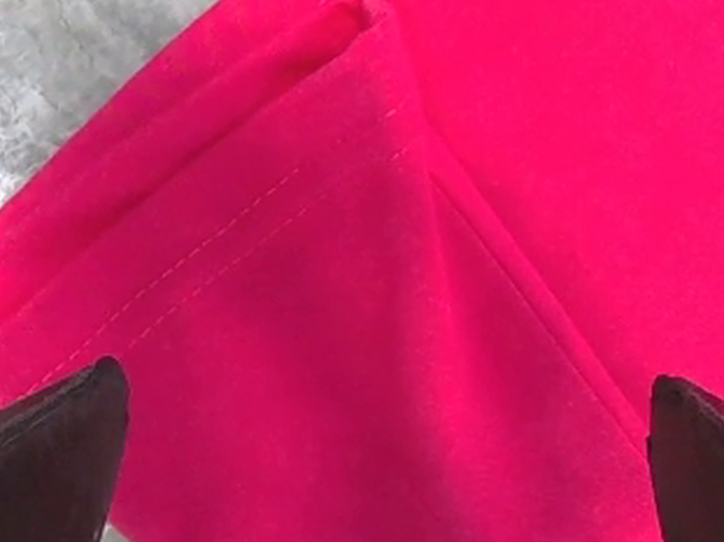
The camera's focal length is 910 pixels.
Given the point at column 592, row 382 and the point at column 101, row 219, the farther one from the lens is the point at column 592, row 382.
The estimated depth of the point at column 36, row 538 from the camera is 5 in.
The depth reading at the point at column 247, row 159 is 7 in.
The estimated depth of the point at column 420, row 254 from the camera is 7 in.
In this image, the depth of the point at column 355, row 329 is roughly 7 in.
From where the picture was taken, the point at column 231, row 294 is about 7 in away.
